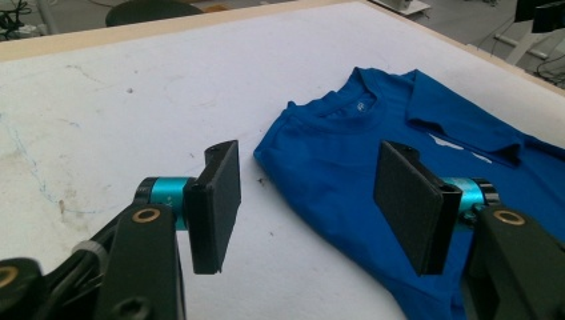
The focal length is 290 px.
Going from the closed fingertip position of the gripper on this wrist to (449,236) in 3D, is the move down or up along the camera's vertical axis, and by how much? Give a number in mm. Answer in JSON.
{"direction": "down", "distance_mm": 18}

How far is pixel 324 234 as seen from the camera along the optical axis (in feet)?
0.625

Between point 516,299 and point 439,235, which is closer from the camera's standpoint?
point 516,299

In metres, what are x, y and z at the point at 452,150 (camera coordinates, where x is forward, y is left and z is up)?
(0.289, -0.171, 0.010)

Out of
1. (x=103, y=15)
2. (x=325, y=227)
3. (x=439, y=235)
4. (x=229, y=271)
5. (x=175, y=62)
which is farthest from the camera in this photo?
(x=103, y=15)

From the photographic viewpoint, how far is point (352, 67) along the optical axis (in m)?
0.380

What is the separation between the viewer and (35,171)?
191mm

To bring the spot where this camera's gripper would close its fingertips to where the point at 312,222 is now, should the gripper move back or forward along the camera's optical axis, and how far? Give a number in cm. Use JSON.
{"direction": "forward", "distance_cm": 8.3}

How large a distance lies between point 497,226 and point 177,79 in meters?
0.290

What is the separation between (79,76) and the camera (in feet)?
0.878

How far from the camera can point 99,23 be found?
5.205 ft

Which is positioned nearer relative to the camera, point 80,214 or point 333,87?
point 80,214

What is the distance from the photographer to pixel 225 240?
88 mm

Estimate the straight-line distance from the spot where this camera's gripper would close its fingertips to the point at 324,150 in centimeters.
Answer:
14.3

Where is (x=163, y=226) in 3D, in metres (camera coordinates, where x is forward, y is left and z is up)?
(0.066, 0.027, -0.015)

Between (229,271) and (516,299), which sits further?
(229,271)

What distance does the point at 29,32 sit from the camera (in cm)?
137.4

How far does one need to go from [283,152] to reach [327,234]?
0.224 ft

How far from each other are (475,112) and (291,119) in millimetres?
231

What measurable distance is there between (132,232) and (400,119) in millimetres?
300

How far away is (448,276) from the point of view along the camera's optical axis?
187mm

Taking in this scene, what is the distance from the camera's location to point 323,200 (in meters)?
0.203

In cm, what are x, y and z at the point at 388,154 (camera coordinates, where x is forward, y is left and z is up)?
(10.1, -3.7, 0.2)

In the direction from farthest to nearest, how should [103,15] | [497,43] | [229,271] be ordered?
[497,43] > [103,15] > [229,271]

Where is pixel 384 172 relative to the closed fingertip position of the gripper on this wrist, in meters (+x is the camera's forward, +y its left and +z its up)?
(-0.006, -0.027, -0.003)

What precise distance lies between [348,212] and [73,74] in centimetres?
27.6

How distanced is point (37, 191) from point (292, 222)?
164 mm
